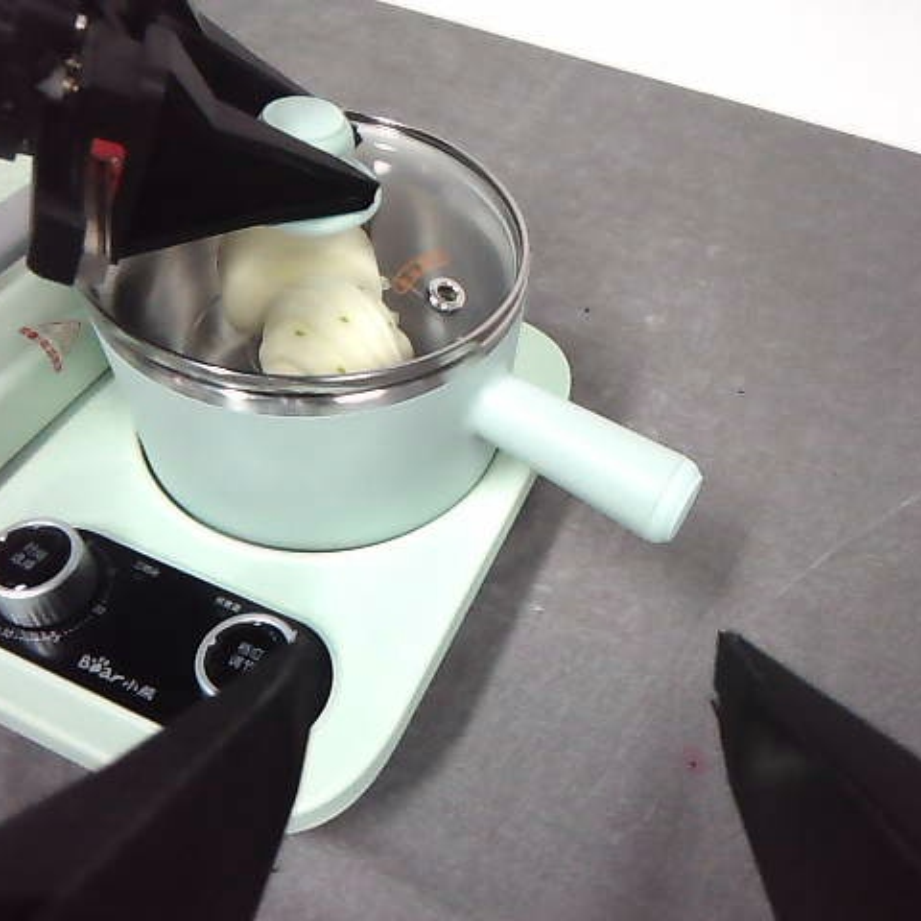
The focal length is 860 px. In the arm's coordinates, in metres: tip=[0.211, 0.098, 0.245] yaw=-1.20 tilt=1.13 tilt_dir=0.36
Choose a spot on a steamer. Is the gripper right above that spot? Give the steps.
Steamer: at (325, 451)
Going straight down, the gripper lands: below the picture
Gap right in the picture ≈ -0.061 m
Gap up in the picture ≈ 0.136 m
Picture right, in the arm's axes = (cos(yaw), sin(yaw)) = (cos(-1.20), sin(-1.20)) = (0.362, -0.932)
Picture up, in the arm's axes = (-sin(yaw), cos(yaw)) = (0.932, 0.362)
Move = gap right · picture right + gap up · picture up = -0.061 · (0.362, -0.932) + 0.136 · (0.932, 0.362) = (0.105, 0.106) m
Target = tip + move = (0.211, 0.098) + (0.105, 0.106) = (0.316, 0.204) m
Length of the move = √(0.105² + 0.106²) = 0.149 m
Lined up (within 0.02 m)? 0.149 ≥ 0.02, so no
